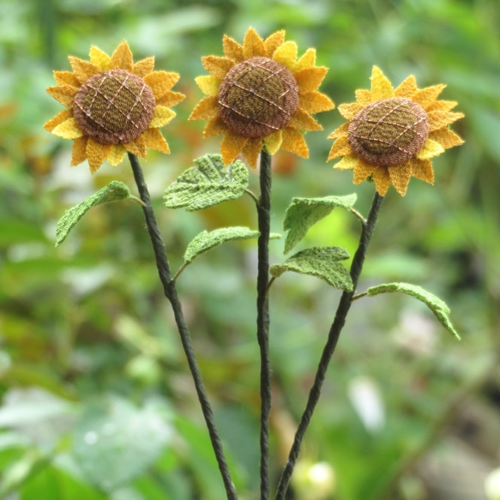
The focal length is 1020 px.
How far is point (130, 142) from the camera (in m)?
0.276
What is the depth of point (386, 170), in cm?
27.5
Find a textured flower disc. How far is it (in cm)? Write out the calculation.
Pixel: (258, 97)
Opposite edges: (227, 127), (288, 69)
Size in the image = sqrt((288 - 227)^2 + (127 - 69)^2) = 84 px
Actual size ≈ 2.2 cm
Depth = focal length * actual size / size in the image = 1020 * 2.2 / 84 = 26.7 cm
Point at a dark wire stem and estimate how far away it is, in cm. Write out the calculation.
Pixel: (330, 344)
Opposite edges: (279, 498), (379, 195)
Size in the image = sqrt((379 - 279)^2 + (498 - 195)^2) = 319 px
Actual size ≈ 9.2 cm
Depth = focal length * actual size / size in the image = 1020 * 9.2 / 319 = 29.4 cm
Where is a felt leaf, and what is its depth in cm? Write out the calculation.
Pixel: (219, 239)
Opposite edges: (186, 248), (279, 234)
Size in the image = sqrt((279 - 186)^2 + (248 - 234)^2) = 94 px
Actual size ≈ 2.6 cm
Depth = focal length * actual size / size in the image = 1020 * 2.6 / 94 = 28.2 cm
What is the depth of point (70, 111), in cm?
28.0
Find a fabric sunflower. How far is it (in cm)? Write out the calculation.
Pixel: (260, 96)
Opposite edges: (203, 132), (323, 67)
Size in the image = sqrt((323 - 203)^2 + (132 - 67)^2) = 136 px
Actual size ≈ 3.7 cm
Depth = focal length * actual size / size in the image = 1020 * 3.7 / 136 = 27.8 cm
